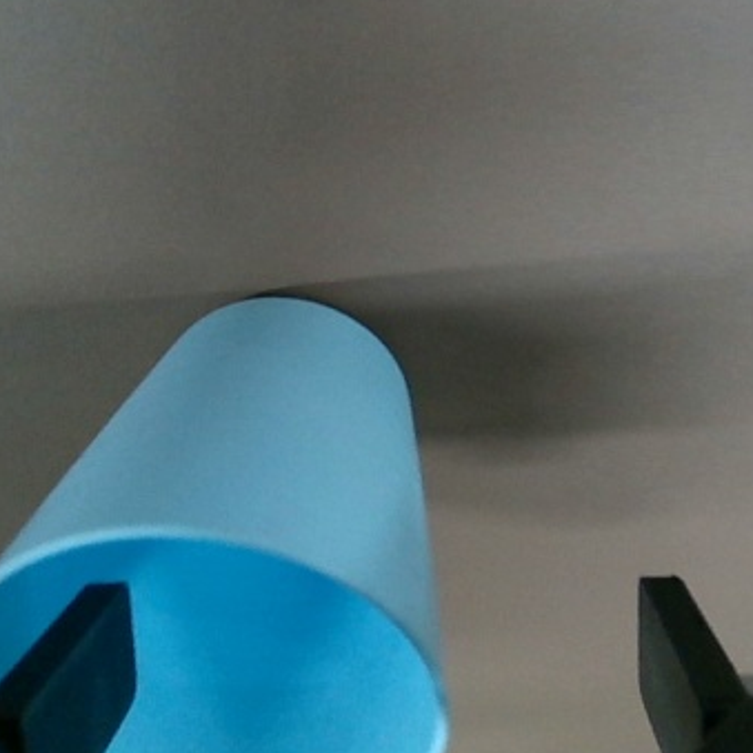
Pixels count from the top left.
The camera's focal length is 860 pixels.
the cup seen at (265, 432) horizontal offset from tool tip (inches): left 0.8
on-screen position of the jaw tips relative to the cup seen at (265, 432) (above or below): below
